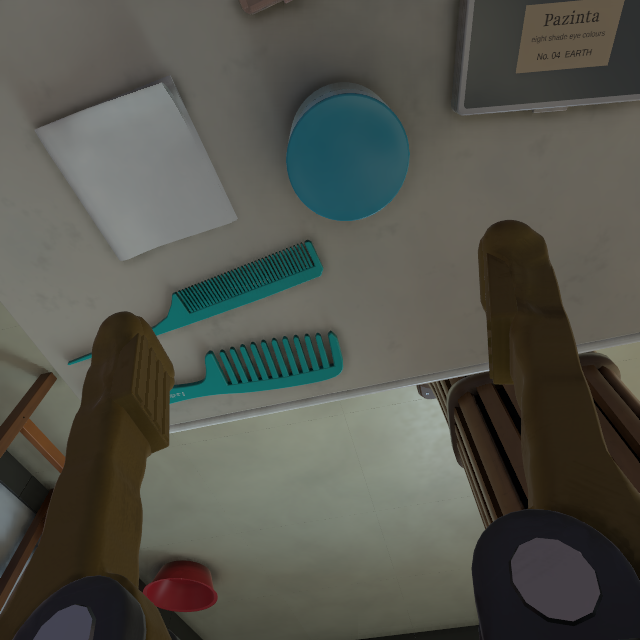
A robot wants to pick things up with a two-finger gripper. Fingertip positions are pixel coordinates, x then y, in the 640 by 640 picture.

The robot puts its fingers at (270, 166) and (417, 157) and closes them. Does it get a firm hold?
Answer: Yes

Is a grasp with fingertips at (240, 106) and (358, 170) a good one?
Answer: No

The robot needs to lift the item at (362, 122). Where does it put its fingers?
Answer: [[272, 170], [418, 122]]

